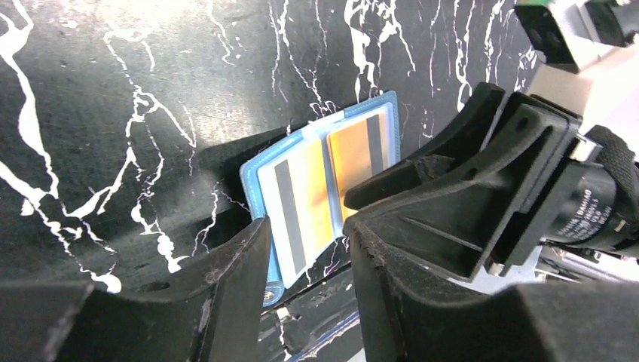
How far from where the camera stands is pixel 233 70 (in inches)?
7.20

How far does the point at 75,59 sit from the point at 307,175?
0.443 feet

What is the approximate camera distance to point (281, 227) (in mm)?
208

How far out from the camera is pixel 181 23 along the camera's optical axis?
0.526 ft

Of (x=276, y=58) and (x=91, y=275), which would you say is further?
(x=276, y=58)

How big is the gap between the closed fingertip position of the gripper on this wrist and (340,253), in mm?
149

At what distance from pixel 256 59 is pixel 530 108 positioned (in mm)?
146

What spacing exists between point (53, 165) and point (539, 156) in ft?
0.73

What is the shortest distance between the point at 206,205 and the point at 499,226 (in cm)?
16.6

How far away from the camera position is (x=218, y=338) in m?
0.06

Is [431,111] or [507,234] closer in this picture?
[507,234]

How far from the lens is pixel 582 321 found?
3.1cm

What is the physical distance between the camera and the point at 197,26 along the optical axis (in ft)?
0.54

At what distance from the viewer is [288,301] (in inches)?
10.70

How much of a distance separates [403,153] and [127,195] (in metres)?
0.23

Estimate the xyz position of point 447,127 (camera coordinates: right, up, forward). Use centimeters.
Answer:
(8.9, 3.7, 21.6)

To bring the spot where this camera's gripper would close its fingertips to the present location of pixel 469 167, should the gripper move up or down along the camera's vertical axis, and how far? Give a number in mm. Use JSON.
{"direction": "up", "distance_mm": 27}

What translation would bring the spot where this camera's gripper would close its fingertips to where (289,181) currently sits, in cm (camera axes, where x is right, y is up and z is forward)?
(-1.3, 1.9, 5.5)

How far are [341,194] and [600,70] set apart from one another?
163 millimetres

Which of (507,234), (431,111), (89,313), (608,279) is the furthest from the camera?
(608,279)

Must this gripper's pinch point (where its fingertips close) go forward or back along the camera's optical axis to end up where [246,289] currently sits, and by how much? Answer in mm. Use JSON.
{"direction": "back", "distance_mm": 59}

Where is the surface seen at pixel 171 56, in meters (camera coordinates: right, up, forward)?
(-0.071, 0.064, 0.162)

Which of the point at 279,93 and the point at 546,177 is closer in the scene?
the point at 546,177

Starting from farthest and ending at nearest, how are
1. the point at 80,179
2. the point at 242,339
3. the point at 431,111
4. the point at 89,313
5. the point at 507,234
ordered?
the point at 431,111 → the point at 507,234 → the point at 80,179 → the point at 242,339 → the point at 89,313

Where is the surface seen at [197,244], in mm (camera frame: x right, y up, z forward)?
(-72, -37, 202)

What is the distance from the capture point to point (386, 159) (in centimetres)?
27.0

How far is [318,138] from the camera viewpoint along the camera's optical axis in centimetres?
22.0
